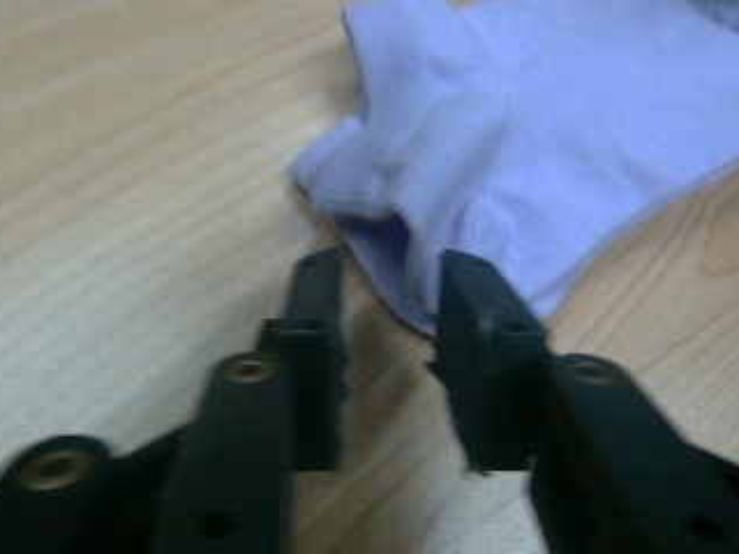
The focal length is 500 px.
**distance from camera to the spot at pixel (560,522)?
A: 65 centimeters B: 14 centimeters C: 7 centimeters D: 31 centimeters**
C: 7 centimeters

**depth check: the spot at pixel (506,51) beyond the spot at pixel (174,245)?
A: Yes B: No**
A: Yes

**How far is the spot at pixel (142,162) from where the picture was taken?
A: 56 centimeters B: 34 centimeters C: 13 centimeters D: 21 centimeters**
C: 13 centimeters

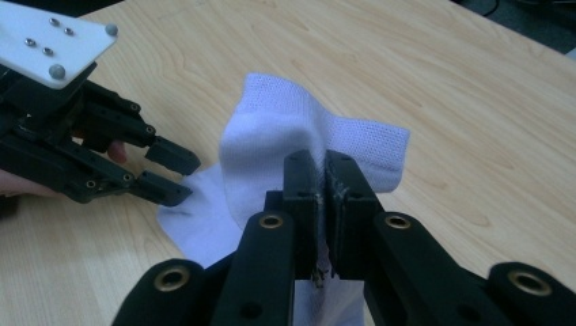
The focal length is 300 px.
**distance from camera to the spot at pixel (141,141)?
A: 44 centimeters B: 23 centimeters**
B: 23 centimeters

**depth check: the spot at pixel (482,253) beyond the spot at pixel (527,110)?
A: No B: Yes**
A: No

**How far is the spot at pixel (101,15) from where the picture was taken?
A: 41 centimeters B: 87 centimeters**
A: 41 centimeters

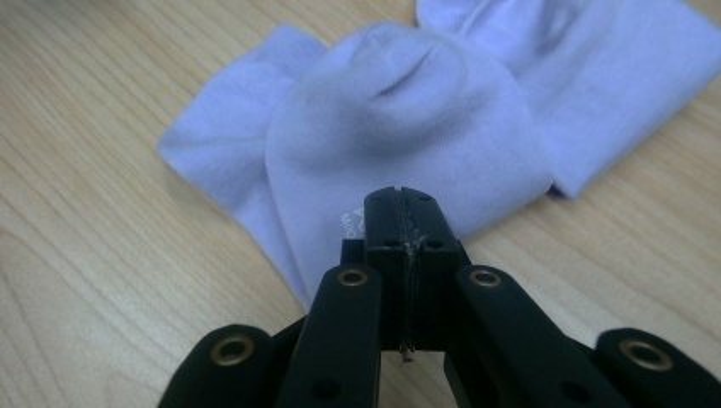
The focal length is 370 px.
**distance from camera to the spot at pixel (99,119)?
A: 13 centimeters B: 24 centimeters**
A: 13 centimeters

**depth check: the spot at pixel (89,135) beyond the spot at pixel (468,209)?
A: No B: Yes**
B: Yes

**How far is the spot at pixel (604,102) from where the picture was taken?
A: 11 centimeters B: 7 centimeters**
A: 11 centimeters

